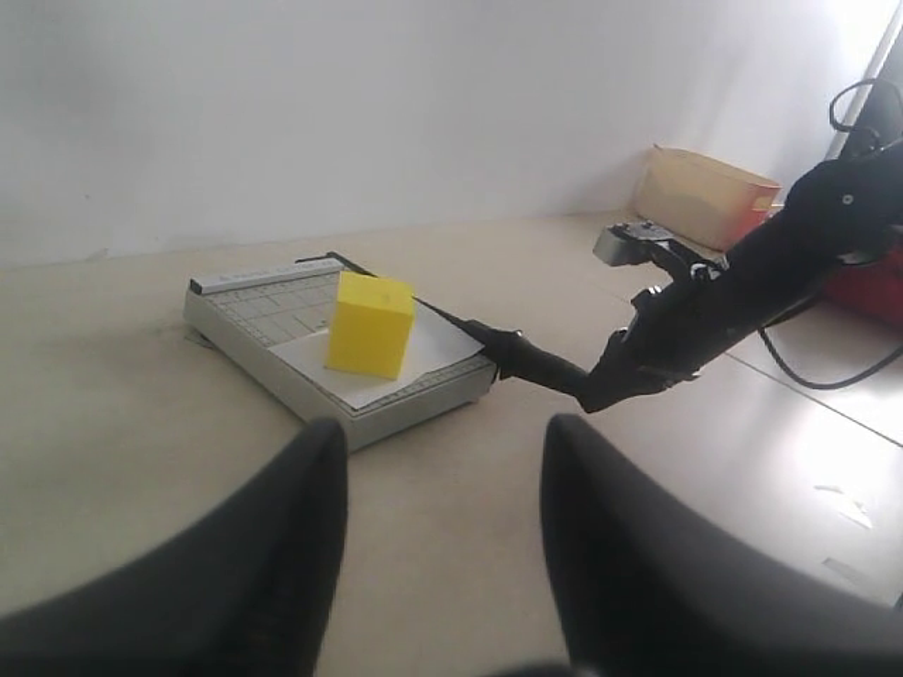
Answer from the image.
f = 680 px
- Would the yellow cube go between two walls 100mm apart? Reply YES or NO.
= YES
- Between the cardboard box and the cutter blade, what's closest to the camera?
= cutter blade
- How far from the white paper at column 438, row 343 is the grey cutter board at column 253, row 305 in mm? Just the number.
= 167
